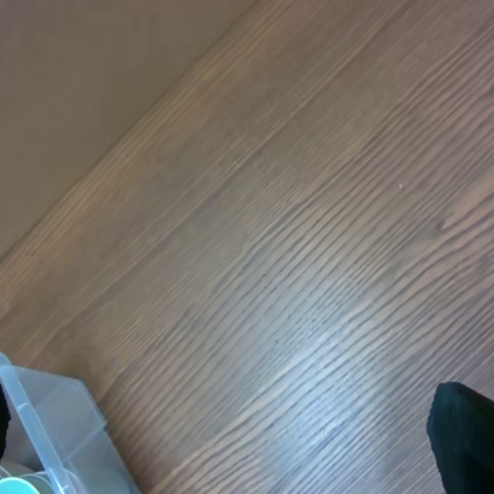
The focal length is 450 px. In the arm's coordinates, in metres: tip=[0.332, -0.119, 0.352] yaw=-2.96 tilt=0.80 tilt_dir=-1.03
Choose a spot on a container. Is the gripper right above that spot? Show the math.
Container: pixel (58, 443)
Going straight down, the gripper lands at: (346, 391)
Error right in the image: about -0.234 m
Error up in the image: about -0.044 m
Image right, in the arm's axes = (cos(yaw), sin(yaw)) = (cos(-2.96), sin(-2.96)) = (-0.984, -0.181)
Image up, in the arm's axes = (-sin(yaw), cos(yaw)) = (0.181, -0.984)
Move = error right * image right + error up * image up = -0.234 * (-0.984, -0.181) + (-0.044) * (0.181, -0.984) = (0.222, 0.086) m
New position = tip + move = (0.332, -0.119) + (0.222, 0.086) = (0.554, -0.033) m
Distance to move = sqrt(0.222^2 + 0.086^2) = 0.238 m
Lined up (within 0.02 m)? 0.238 >= 0.02, so no
